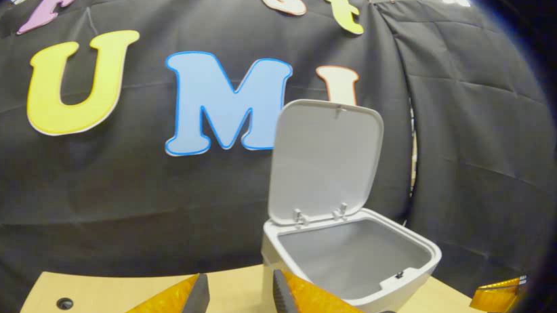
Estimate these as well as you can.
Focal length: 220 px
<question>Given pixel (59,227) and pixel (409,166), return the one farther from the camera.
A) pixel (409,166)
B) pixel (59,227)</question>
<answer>A)</answer>
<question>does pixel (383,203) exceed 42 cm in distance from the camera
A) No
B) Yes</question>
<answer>B)</answer>
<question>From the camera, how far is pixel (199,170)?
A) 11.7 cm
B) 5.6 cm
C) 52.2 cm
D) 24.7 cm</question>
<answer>C)</answer>
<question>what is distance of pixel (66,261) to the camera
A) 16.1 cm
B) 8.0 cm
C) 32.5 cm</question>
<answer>C)</answer>
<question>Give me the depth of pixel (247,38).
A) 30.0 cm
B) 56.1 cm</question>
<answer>B)</answer>
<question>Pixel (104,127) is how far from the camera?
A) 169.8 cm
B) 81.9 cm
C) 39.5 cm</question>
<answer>C)</answer>
